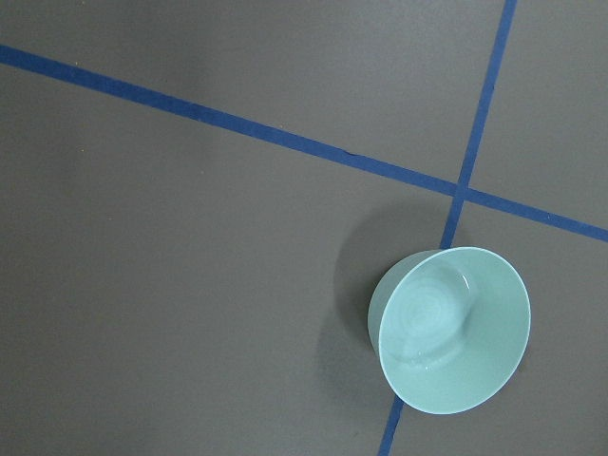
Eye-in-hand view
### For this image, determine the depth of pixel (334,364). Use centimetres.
33.0 cm

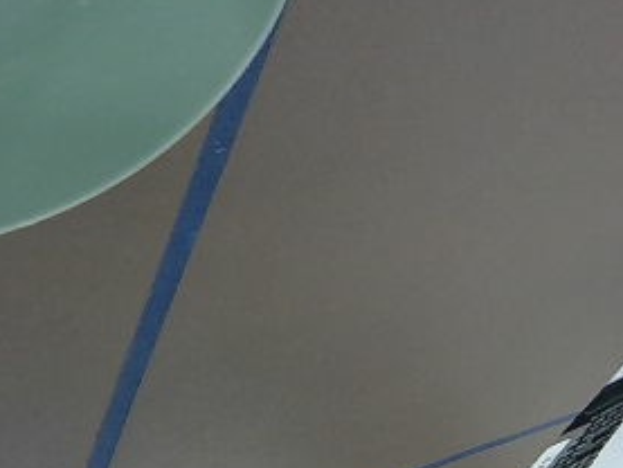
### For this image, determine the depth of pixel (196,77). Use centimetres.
21.1 cm

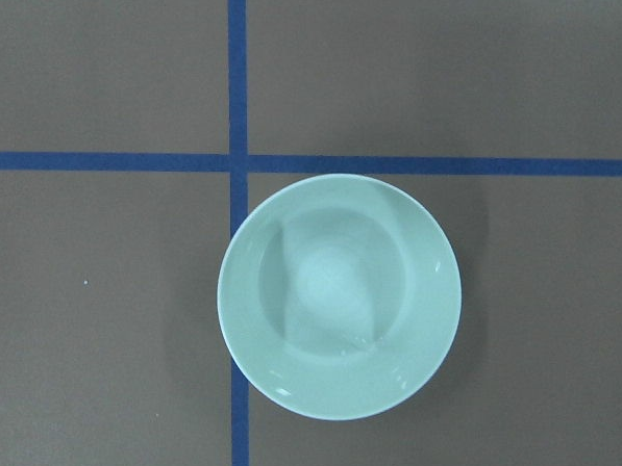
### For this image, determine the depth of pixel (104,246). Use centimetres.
27.6 cm

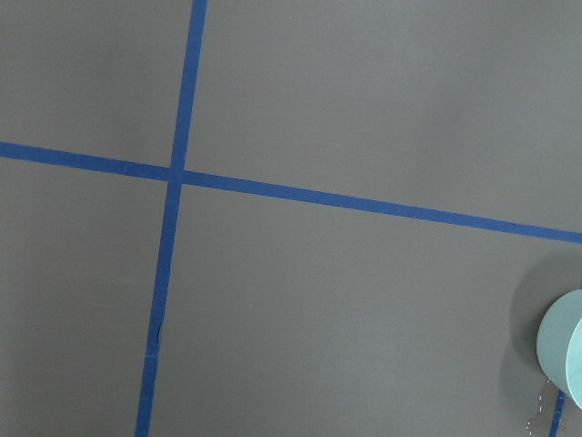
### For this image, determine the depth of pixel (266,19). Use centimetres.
31.4 cm

